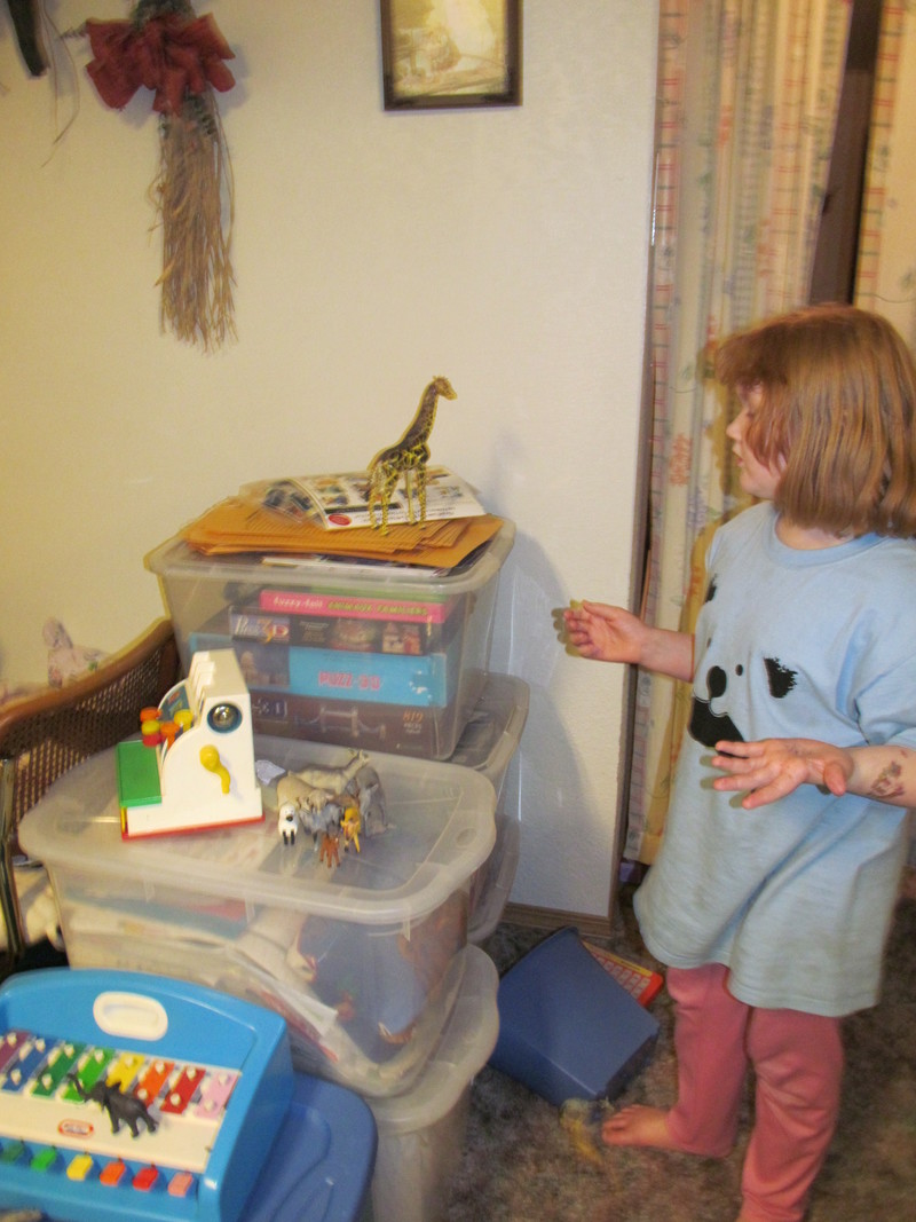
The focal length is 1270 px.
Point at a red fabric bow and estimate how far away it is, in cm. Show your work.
Position in the image: (158, 58)
Opposite edges: (88, 65), (234, 57)
Span in pixels = sqrt((234 - 88)^2 + (65 - 57)^2) = 146 px
Actual span ≈ 18.2 cm
Distance = focal length * actual span / span in pixels = 1270 * 18.2 / 146 = 158.3 cm
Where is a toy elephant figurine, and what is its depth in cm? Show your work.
Position in the image: (117, 1106)
Opposite edges: (70, 1077), (156, 1129)
Span in pixels = sqrt((156 - 70)^2 + (1129 - 1077)^2) = 100 px
Actual span ≈ 9.6 cm
Distance = focal length * actual span / span in pixels = 1270 * 9.6 / 100 = 121.9 cm
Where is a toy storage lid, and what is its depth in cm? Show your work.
Position in the image: (258, 852)
Opposite edges: (20, 837), (492, 844)
Span in pixels = sqrt((492 - 20)^2 + (844 - 837)^2) = 472 px
Actual span ≈ 50.5 cm
Distance = focal length * actual span / span in pixels = 1270 * 50.5 / 472 = 135.9 cm
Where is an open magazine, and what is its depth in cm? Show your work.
Position in the image: (353, 502)
Opposite edges: (243, 489), (475, 498)
Span in pixels = sqrt((475 - 243)^2 + (498 - 489)^2) = 232 px
Actual span ≈ 29.3 cm
Distance = focal length * actual span / span in pixels = 1270 * 29.3 / 232 = 160.4 cm
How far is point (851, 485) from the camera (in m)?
1.266
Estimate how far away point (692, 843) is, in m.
1.479
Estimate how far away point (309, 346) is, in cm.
176.3
